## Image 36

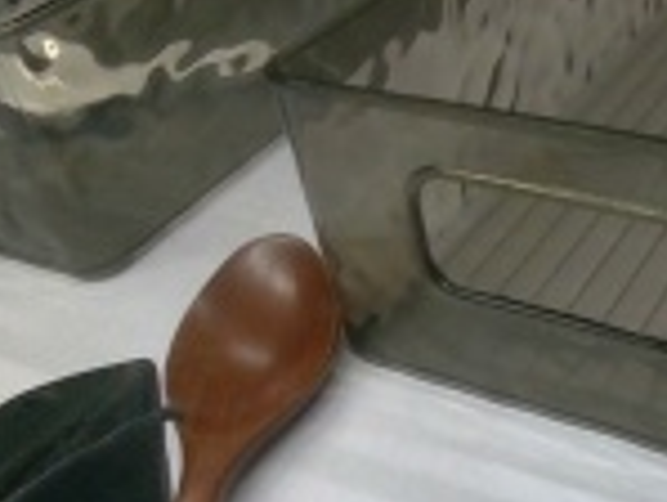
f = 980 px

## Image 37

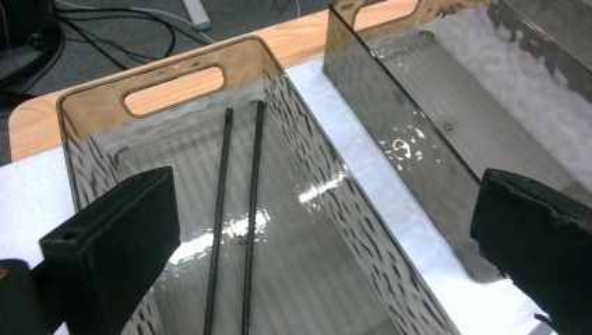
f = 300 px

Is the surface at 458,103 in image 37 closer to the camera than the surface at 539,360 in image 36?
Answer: No.
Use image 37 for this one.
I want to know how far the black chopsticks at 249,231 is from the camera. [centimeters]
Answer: 24.2
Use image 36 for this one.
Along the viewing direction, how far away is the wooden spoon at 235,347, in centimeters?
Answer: 24.3
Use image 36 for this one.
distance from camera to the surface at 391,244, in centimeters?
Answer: 21.5
